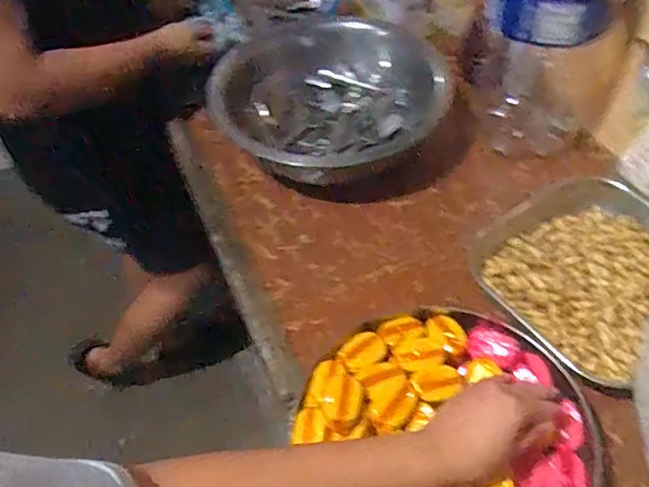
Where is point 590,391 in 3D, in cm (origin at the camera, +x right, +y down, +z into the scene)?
(30.1, 16.8, 61.6)

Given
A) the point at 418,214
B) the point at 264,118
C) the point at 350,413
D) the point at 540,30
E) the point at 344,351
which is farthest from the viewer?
the point at 264,118

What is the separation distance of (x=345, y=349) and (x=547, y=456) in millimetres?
237

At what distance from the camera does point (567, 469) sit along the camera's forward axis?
1.777 ft

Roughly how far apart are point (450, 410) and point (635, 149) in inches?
18.82

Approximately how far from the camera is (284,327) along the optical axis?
741 millimetres

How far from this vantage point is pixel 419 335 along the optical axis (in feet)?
2.101

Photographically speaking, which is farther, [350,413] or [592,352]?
[592,352]

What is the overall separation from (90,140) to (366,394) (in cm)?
69.5

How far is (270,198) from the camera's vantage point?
87.5cm

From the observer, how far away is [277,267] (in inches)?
31.94

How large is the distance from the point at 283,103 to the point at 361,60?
6.17 inches

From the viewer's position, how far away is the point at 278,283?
785 mm

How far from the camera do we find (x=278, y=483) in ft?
1.454

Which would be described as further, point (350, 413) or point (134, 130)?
point (134, 130)

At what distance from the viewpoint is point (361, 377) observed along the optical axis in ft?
1.972

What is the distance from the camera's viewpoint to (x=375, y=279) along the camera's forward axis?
0.784 metres

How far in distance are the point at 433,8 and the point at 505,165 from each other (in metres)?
0.357

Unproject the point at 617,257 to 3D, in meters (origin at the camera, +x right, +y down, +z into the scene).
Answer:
(0.390, 0.019, 0.733)

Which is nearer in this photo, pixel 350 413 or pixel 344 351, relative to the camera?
pixel 350 413

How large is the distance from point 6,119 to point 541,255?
80.6 cm

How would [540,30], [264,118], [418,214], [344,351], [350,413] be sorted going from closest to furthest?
[350,413], [344,351], [540,30], [418,214], [264,118]

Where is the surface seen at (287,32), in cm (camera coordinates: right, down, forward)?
(-6.4, -37.6, 104.4)
